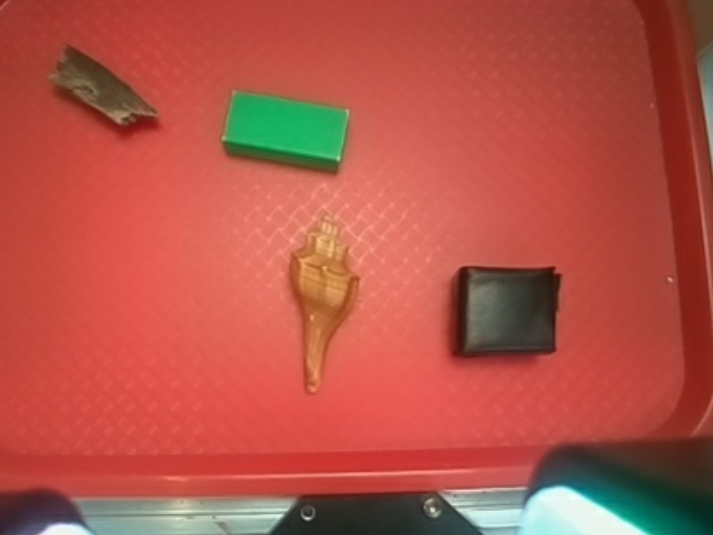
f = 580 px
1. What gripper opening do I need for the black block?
4.7 cm
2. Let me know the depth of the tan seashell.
27.5 cm
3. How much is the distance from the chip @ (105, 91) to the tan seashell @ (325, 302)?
15.8 cm
